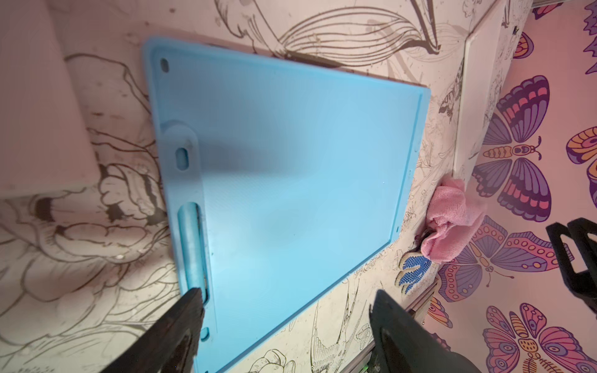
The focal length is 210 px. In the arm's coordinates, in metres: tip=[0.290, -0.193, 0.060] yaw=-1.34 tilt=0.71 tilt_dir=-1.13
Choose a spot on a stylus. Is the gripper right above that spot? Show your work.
Stylus: at (192, 245)
Spot straight below the gripper: (237, 247)
Error right in the image ≈ -0.025 m
Error up in the image ≈ 0.012 m
Image right, in the arm's axes = (cos(yaw), sin(yaw)) = (cos(-1.34), sin(-1.34)) = (0.229, -0.973)
Image up, in the arm's axes = (-sin(yaw), cos(yaw)) = (0.973, 0.229)
Move = error right × image right + error up × image up = -0.025 × (0.229, -0.973) + 0.012 × (0.973, 0.229) = (0.006, 0.027) m
Goal = tip + move = (0.290, -0.193) + (0.006, 0.027) = (0.296, -0.166) m
Distance to move = √(0.006² + 0.027²) = 0.028 m
Lined up (within 0.02 m)? 0.028 ≥ 0.02, so no
